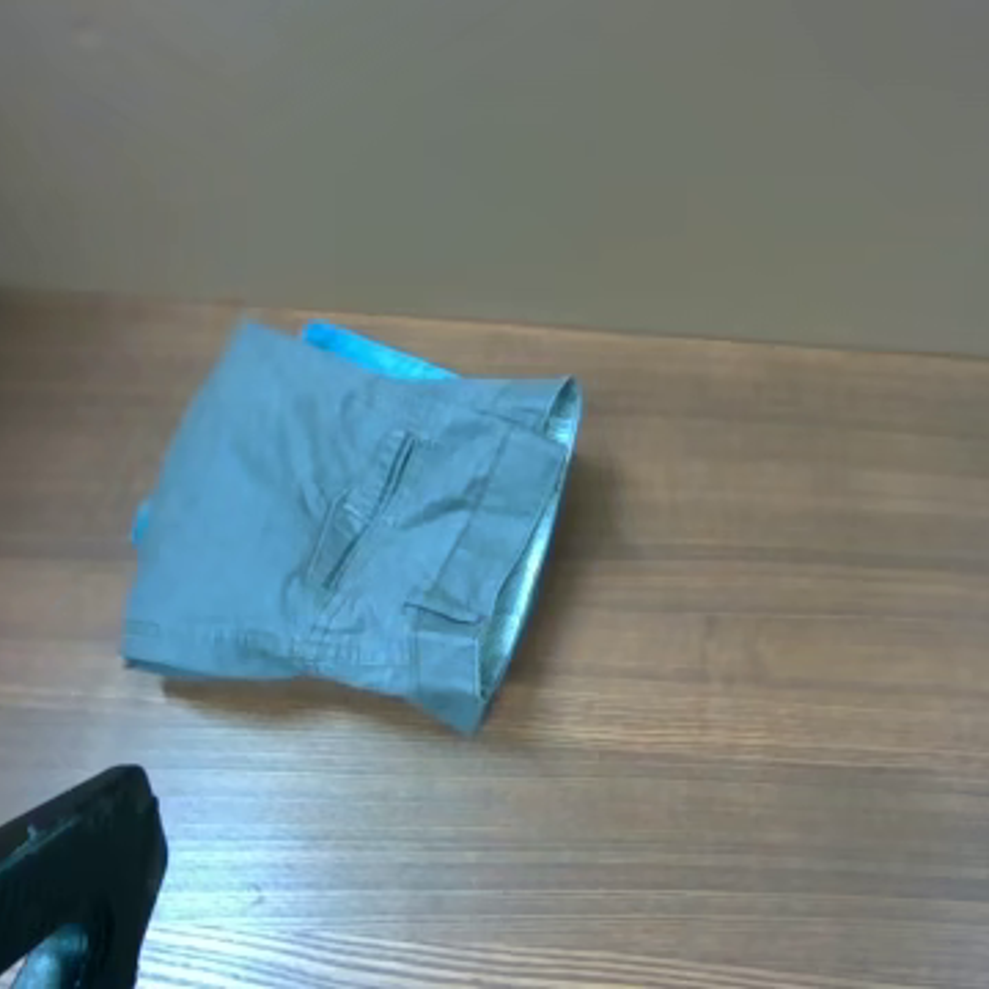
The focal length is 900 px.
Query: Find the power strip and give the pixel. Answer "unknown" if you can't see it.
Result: unknown
